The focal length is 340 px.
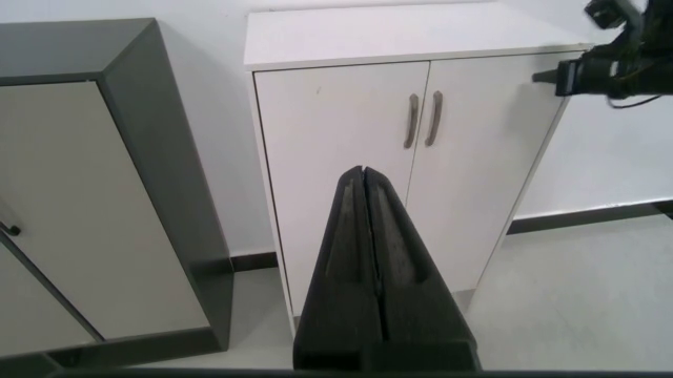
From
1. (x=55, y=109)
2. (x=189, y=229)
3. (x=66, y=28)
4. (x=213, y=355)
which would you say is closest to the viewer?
(x=55, y=109)

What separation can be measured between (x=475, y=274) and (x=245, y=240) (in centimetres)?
64.0

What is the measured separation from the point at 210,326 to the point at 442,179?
24.29 inches

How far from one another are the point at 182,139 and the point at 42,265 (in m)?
0.328

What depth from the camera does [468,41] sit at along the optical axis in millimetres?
508

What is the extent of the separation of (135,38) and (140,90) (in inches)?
3.22

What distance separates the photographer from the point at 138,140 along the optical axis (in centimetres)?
50.6

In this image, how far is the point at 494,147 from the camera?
1.975 feet

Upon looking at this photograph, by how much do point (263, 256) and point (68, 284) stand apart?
50.5 centimetres

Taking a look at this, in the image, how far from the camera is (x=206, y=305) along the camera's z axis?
769mm

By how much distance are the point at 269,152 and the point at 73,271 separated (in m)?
0.433

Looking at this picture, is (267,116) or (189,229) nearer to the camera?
(267,116)

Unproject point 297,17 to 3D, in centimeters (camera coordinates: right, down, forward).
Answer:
(-6.8, -31.0, 60.1)

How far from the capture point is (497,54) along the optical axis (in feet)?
1.608

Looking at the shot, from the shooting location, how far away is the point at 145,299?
2.302ft

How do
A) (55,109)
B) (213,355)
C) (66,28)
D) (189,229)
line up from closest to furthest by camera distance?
(55,109) → (66,28) → (189,229) → (213,355)

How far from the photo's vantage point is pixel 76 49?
48.2 centimetres

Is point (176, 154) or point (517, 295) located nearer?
point (176, 154)

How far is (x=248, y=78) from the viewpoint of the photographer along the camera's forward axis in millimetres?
449

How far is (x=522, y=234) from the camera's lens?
46.48 inches

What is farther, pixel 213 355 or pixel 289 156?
pixel 213 355

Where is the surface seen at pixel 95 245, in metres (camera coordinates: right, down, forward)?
(-0.414, 0.089, 0.586)

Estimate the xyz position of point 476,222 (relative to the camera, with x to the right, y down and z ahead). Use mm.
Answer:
(300, 61, 731)
